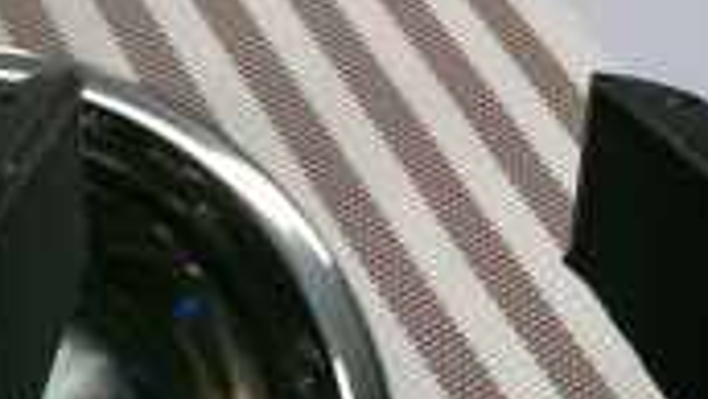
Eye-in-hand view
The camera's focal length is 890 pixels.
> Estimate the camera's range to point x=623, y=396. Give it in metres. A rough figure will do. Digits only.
0.21
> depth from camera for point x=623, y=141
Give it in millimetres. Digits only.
96
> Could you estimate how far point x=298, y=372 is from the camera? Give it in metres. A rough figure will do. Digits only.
0.15
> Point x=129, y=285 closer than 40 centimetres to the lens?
yes
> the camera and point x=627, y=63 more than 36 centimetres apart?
no
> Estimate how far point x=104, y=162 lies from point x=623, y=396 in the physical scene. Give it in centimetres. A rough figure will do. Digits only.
13
